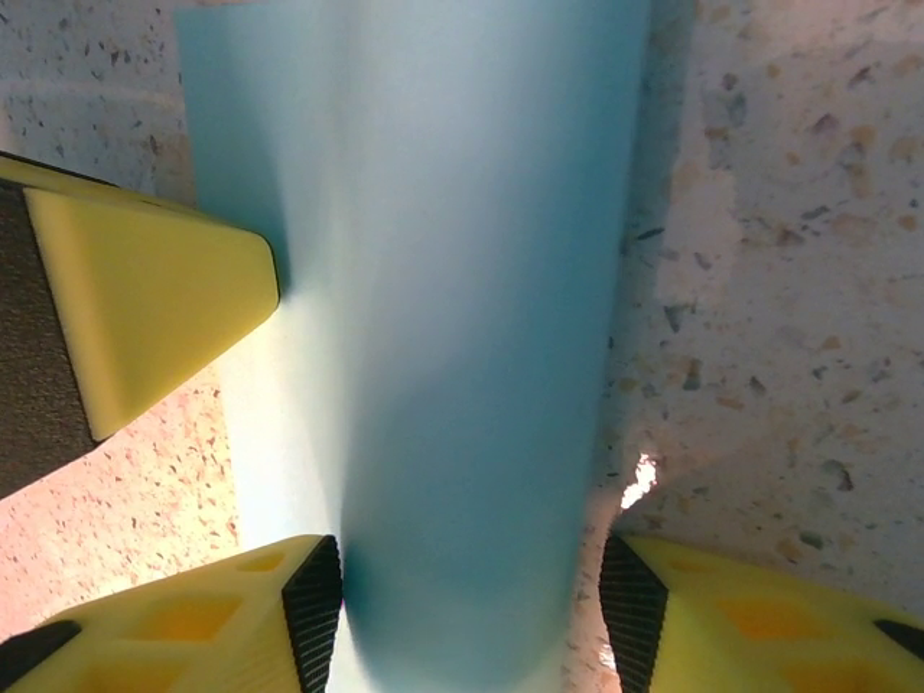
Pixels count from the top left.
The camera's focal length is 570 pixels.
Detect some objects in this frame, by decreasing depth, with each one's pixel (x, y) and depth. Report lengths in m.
1. light blue paper: [436, 188], 0.081 m
2. yellow black block: [111, 299], 0.077 m

